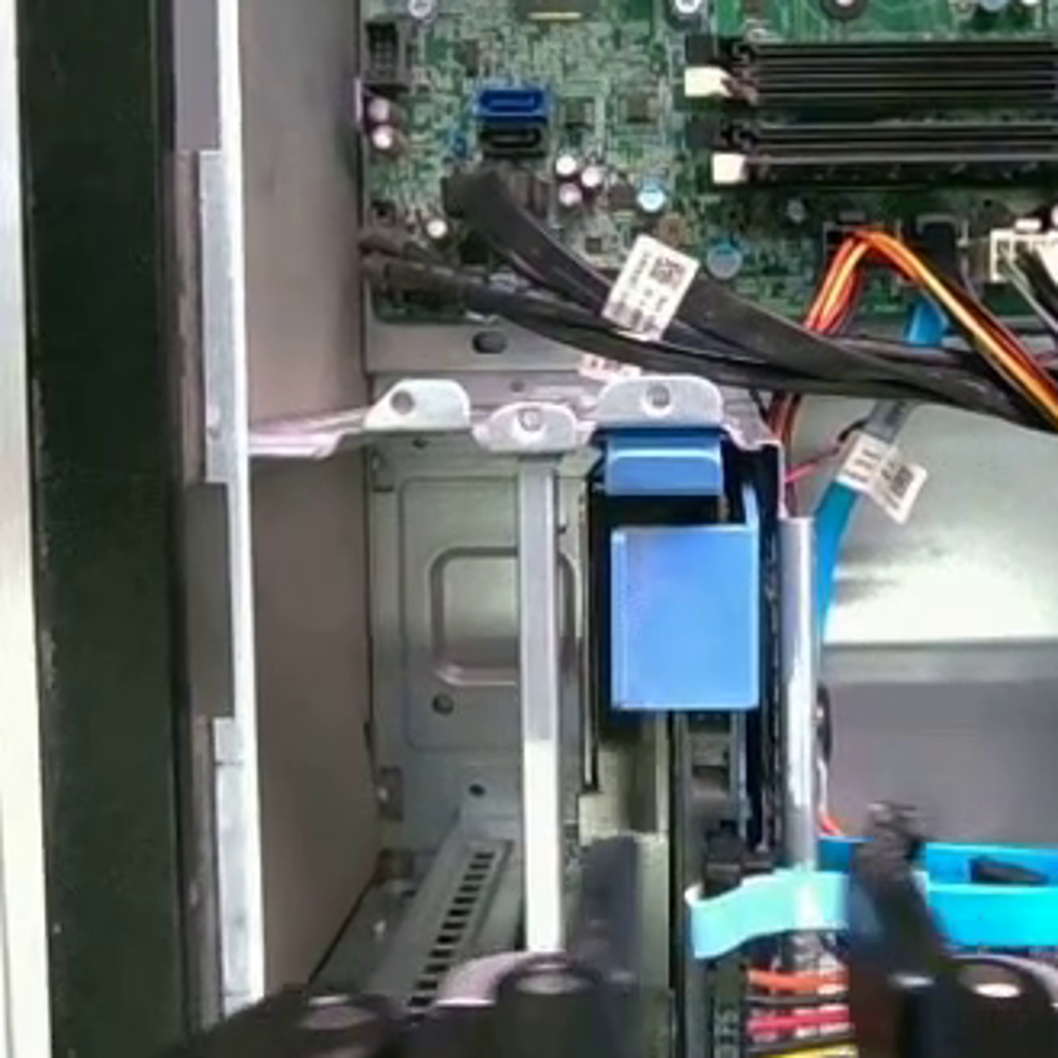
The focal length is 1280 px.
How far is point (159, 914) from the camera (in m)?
0.166
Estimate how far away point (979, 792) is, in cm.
33.9
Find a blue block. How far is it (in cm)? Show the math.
Position in the image: (686, 586)
Opposite edges: (683, 529), (683, 709)
Apparent size = 709 - 529 = 180 px
Actual size ≈ 2.6 cm
Depth = focal length * actual size / apparent size = 1280 * 2.6 / 180 = 18.5 cm
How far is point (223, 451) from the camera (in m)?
0.170
